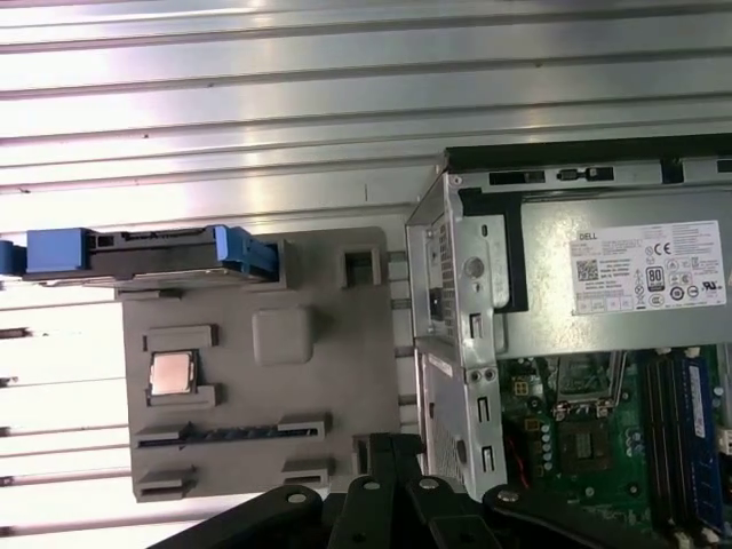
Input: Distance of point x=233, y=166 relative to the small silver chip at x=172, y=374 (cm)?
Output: 17.7
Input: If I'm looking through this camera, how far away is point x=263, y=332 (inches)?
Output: 9.1
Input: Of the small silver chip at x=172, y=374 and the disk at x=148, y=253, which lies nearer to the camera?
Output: disk
